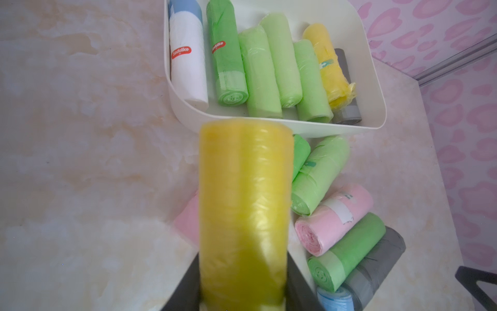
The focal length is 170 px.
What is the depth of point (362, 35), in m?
0.335
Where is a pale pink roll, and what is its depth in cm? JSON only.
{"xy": [321, 229], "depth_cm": 23.5}
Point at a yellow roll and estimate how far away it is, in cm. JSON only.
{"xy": [340, 91], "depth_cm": 29.9}
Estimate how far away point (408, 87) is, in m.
0.531
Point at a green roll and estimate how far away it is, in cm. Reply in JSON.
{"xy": [275, 22], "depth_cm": 28.9}
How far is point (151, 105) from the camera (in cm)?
23.1
